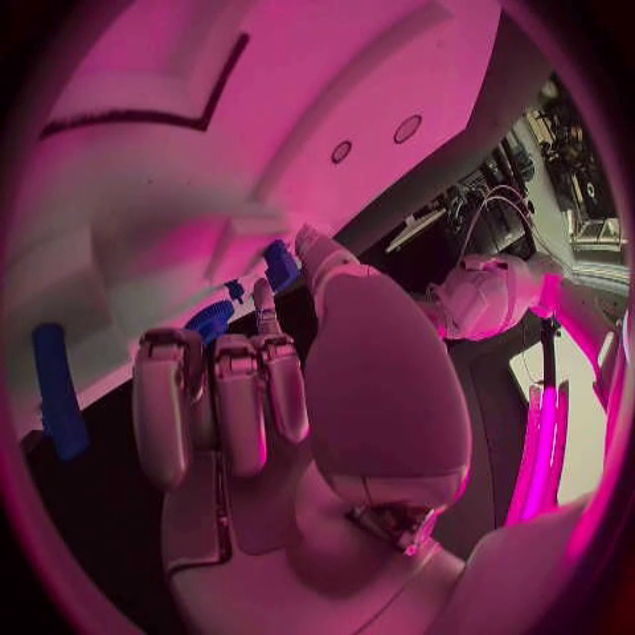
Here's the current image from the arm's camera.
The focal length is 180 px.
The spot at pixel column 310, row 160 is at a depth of 0.072 m.
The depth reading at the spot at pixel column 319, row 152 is 0.070 m.
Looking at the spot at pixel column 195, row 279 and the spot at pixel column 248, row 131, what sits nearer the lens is the spot at pixel column 248, row 131.
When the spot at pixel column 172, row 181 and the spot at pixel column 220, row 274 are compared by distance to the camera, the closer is the spot at pixel column 172, row 181.
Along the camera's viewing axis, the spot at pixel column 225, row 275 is 0.120 m out.
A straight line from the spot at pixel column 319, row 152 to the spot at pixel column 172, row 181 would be 0.062 m long.
